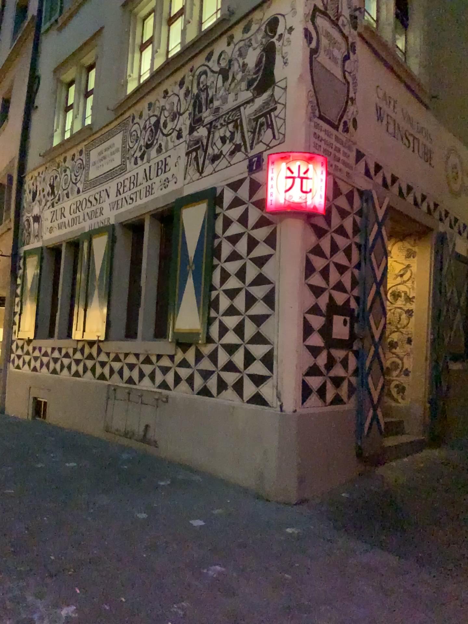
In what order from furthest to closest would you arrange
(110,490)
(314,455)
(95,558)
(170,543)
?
(314,455)
(110,490)
(170,543)
(95,558)

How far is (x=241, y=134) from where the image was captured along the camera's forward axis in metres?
4.95

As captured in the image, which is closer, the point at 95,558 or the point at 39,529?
the point at 95,558

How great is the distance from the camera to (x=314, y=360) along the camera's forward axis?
15.0 ft

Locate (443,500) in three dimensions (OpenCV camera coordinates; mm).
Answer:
(1767, 1632, 4340)

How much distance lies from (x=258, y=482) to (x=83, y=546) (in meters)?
1.67

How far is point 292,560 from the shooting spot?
3.08m

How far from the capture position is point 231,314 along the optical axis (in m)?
4.82

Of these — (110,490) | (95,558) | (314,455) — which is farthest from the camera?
(314,455)

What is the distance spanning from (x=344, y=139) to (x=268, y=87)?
2.74 feet

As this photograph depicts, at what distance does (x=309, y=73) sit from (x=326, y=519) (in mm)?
3770

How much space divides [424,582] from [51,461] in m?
3.51

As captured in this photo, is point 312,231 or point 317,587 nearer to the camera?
point 317,587

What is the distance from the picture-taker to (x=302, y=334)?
4.47 m

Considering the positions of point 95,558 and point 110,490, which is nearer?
point 95,558

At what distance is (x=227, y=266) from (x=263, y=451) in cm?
173

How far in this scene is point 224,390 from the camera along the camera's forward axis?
4.84 metres

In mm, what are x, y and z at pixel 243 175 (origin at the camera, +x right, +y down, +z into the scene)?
(101, -1229, 4902)

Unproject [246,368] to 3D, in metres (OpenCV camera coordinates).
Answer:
(0.12, 0.57, 4.66)

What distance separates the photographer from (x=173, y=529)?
3461 mm

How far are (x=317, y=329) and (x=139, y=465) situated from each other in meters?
2.16

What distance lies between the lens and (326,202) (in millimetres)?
4621

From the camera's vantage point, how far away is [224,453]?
15.6ft
